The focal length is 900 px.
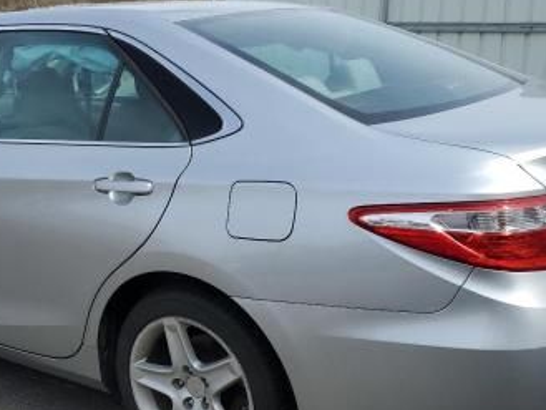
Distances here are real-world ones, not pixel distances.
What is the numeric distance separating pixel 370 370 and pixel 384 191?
1.62 feet

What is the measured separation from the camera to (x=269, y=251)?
2.57m

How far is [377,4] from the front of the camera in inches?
541

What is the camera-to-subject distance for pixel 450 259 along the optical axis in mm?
2379

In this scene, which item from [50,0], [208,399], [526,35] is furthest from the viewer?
[50,0]

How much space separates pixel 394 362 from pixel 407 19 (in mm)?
11551

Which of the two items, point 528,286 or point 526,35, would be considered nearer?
point 528,286

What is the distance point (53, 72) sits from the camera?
3.33 metres

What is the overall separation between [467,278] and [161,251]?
93cm

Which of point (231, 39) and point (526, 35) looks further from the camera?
point (526, 35)

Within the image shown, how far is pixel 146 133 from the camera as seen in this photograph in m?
2.96

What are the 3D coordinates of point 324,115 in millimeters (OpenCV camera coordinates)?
(149, -263, 2680)

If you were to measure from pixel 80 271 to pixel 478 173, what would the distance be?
54.5 inches

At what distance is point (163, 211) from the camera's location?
2785 mm

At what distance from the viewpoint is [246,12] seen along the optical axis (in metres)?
3.45

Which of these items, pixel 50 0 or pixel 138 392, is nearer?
pixel 138 392

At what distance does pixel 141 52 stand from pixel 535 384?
5.40 feet

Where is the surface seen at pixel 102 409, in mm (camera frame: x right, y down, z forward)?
(-702, 840, 3612)

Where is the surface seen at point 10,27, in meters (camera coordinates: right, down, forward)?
(-1.04, -0.71, 3.51)

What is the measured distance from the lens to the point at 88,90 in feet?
10.4

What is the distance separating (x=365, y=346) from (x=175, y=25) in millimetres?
1333

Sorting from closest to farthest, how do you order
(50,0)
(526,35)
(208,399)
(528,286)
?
(528,286)
(208,399)
(526,35)
(50,0)

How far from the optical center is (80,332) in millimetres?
3112
